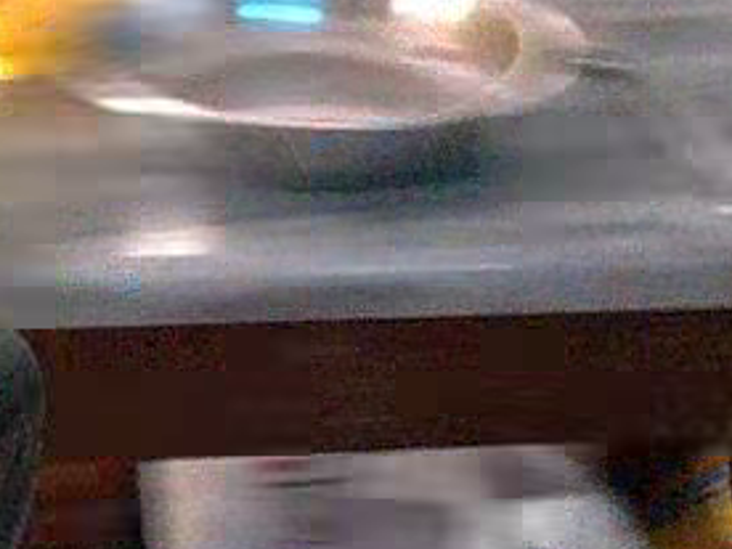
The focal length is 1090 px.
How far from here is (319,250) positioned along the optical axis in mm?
302

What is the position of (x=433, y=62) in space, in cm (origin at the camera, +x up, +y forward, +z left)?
(7.8, 39.9, -2.5)

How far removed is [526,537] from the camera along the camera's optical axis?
851 millimetres

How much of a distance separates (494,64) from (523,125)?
3.3 centimetres

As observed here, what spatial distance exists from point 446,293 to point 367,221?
3.6cm

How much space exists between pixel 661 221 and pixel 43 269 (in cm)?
17.9

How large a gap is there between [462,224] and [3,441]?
23.7 cm

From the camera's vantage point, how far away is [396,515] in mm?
864

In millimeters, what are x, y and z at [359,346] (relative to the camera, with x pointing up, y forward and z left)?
(-19, 293, 2)

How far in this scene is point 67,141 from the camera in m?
0.34

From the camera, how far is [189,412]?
298 millimetres

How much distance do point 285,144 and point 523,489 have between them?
0.64 metres

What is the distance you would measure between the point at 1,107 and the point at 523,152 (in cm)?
17.7

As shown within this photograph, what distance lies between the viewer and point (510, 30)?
38.9 centimetres

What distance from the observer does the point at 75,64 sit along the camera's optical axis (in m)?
0.37

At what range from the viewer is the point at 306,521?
2.804 feet

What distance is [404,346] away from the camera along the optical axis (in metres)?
0.30

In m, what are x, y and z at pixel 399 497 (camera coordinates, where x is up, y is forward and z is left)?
(-0.183, 0.880, -0.027)
